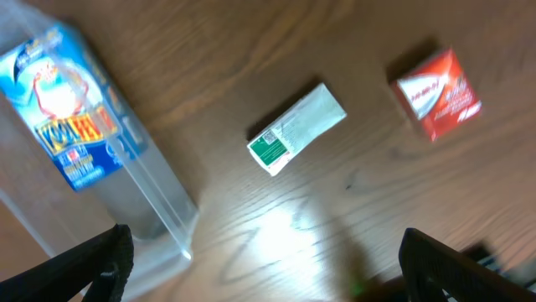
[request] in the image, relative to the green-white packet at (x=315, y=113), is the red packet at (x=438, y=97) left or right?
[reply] right
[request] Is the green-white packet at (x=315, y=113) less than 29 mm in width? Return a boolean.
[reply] false
